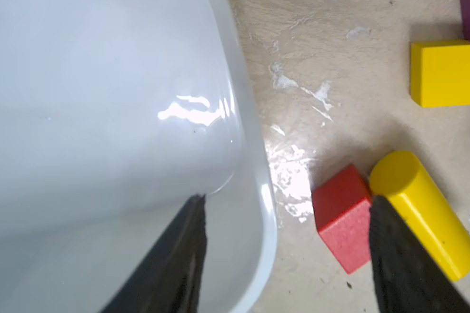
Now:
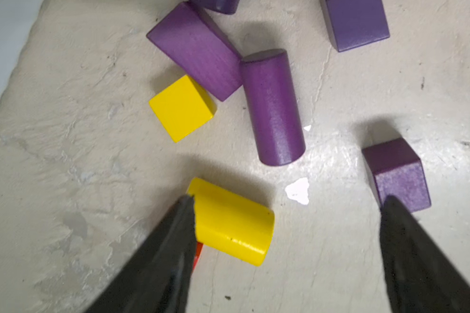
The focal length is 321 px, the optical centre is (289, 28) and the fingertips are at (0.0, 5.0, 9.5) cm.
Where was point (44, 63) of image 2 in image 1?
out of view
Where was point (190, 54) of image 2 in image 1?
out of view
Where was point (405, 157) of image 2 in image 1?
out of view
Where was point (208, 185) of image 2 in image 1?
[424, 170]
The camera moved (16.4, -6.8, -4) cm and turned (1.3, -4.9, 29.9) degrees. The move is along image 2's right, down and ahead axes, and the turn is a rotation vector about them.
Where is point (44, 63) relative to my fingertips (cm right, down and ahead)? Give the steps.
Match in image 1: out of view, so can't triangulate
Estimated depth ≈ 20.7 cm
Right of the camera = (x − centre x) × depth / focal length = (44 − 289) × 20.7 / 321 = -15.8 cm
Down from the camera = (y − centre y) × depth / focal length = (63 − 28) × 20.7 / 321 = 2.3 cm
Offset = (right, down, depth) − fingertips = (-15.8, 2.3, 20.7) − (0.0, 5.0, 9.5) = (-15.8, -2.7, 11.2) cm
Between the fingers? no
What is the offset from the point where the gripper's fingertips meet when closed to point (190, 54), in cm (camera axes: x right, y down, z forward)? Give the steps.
Match in image 1: out of view, so can't triangulate
Estimated depth ≈ 19.0 cm
Right of the camera = (x − centre x) × depth / focal length = (190 − 289) × 19.0 / 321 = -5.9 cm
Down from the camera = (y − centre y) × depth / focal length = (54 − 28) × 19.0 / 321 = 1.5 cm
Offset = (right, down, depth) − fingertips = (-5.9, 1.5, 19.0) − (0.0, 5.0, 9.5) = (-5.9, -3.5, 9.5) cm
Between the fingers? no
